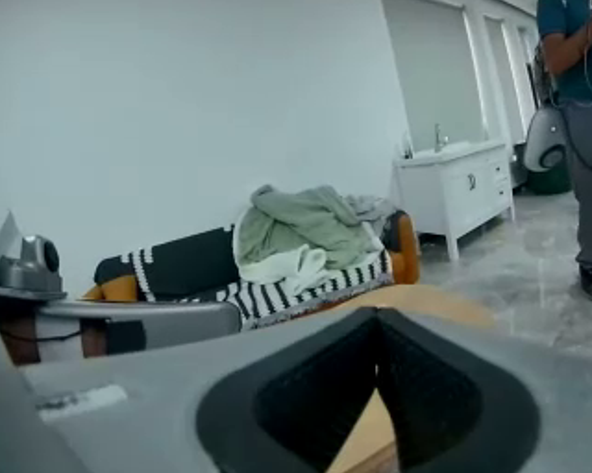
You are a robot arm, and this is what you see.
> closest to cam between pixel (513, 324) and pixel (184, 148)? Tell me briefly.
Pixel (513, 324).
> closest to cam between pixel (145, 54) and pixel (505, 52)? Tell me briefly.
Pixel (145, 54).
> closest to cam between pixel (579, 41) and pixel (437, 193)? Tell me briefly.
Pixel (579, 41).
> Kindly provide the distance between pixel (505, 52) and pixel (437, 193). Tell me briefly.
Somewhere around 292 cm.
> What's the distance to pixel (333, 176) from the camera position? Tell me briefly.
Roughly 188 cm.
